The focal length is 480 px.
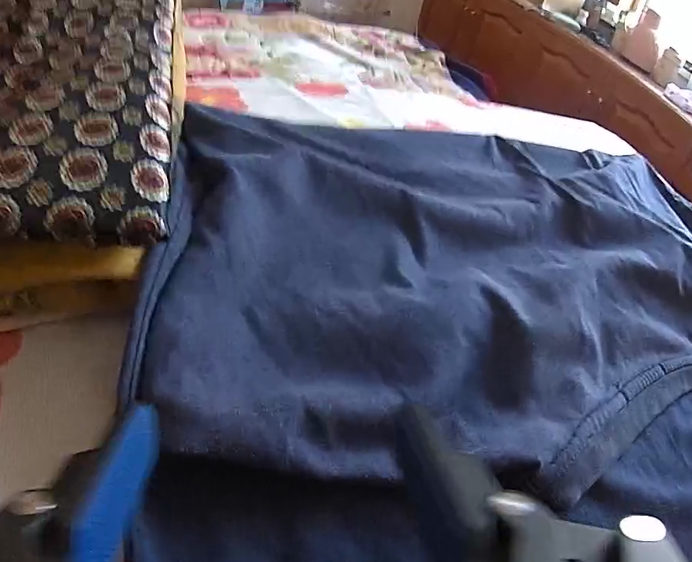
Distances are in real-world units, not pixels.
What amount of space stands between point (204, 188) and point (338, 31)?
1.273 meters

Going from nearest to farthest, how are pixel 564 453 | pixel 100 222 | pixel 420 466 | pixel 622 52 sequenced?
pixel 420 466
pixel 100 222
pixel 564 453
pixel 622 52

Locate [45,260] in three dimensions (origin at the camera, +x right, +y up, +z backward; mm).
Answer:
(-96, 7, -133)

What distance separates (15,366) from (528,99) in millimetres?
1806

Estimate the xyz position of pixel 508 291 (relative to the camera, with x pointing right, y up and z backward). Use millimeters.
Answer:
(76, -4, -214)

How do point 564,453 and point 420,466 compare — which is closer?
point 420,466

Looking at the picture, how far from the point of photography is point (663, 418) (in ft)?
0.679

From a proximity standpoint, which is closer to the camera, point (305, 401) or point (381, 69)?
point (305, 401)

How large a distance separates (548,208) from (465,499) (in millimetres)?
246

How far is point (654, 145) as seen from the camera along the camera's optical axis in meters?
1.179

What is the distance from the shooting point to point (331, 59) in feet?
3.602

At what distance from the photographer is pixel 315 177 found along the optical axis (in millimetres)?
224

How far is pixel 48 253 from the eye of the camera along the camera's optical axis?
0.133 metres

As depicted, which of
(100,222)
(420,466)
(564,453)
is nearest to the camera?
(420,466)

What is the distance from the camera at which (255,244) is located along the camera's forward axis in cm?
18.3

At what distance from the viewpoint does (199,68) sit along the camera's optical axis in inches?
35.75

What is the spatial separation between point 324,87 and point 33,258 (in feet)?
0.937

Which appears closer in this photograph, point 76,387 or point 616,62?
point 76,387

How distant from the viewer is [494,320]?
0.196 metres

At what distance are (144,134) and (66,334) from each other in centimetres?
8.2

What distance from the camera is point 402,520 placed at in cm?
14.3

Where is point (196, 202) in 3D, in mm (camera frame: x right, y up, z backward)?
(-60, 32, -186)

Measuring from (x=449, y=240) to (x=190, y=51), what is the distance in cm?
96.7
